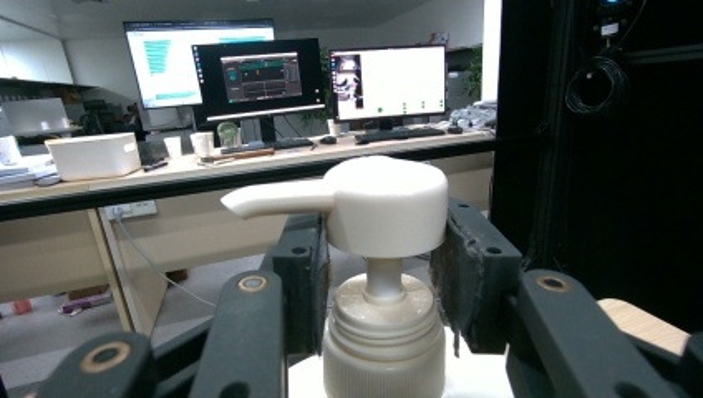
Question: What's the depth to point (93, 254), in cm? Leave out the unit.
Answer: 134.2

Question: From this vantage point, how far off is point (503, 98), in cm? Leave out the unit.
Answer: 129.2

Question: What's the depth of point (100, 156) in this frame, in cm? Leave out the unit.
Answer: 129.8

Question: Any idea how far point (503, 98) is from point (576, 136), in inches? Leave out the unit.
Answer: 11.6

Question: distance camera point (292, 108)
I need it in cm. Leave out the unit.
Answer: 188.1

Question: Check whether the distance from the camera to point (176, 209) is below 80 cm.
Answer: no

